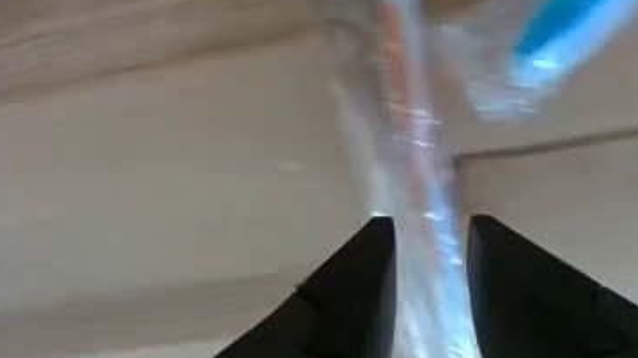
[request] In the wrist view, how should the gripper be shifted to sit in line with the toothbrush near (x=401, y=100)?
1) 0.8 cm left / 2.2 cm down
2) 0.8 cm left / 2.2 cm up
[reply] 2
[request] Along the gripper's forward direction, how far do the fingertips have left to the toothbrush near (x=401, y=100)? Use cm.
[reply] 2.4 cm
